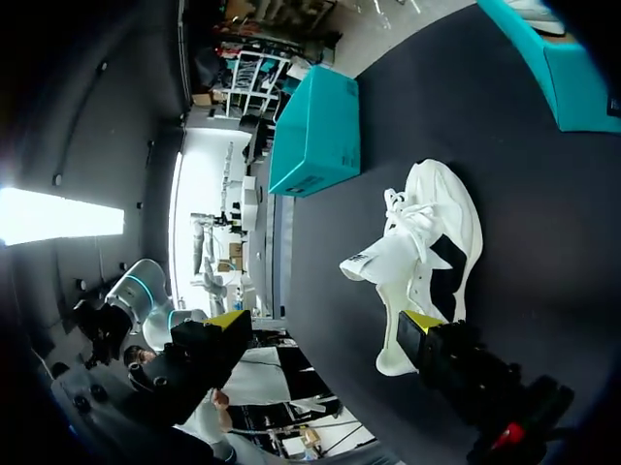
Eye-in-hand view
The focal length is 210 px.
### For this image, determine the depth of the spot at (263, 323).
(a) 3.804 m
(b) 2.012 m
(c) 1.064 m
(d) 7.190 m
(b) 2.012 m

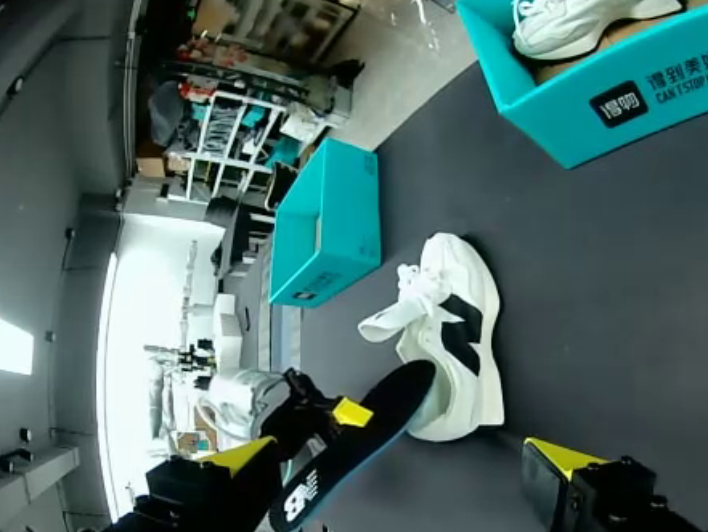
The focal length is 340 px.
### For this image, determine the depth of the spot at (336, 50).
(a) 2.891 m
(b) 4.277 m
(b) 4.277 m

